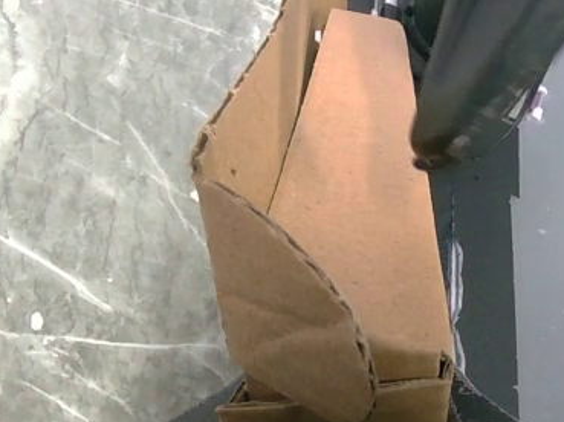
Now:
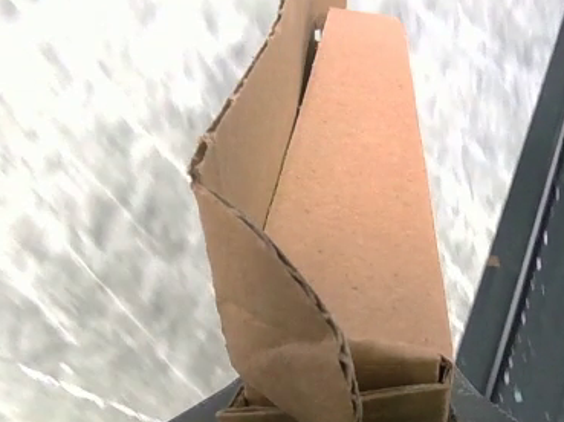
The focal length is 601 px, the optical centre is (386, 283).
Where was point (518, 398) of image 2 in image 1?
hidden
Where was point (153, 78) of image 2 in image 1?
out of view
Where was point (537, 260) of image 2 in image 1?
hidden
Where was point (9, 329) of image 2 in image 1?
out of view
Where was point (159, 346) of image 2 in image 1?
out of view
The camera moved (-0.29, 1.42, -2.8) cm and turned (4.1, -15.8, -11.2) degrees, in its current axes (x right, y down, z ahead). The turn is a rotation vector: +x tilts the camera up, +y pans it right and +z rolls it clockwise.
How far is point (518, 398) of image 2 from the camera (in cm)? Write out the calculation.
Match in image 1: hidden, so can't triangulate
Estimated depth ≈ 36.7 cm
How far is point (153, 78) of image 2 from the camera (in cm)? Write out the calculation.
Match in image 1: out of view, so can't triangulate
Estimated depth ≈ 36.0 cm
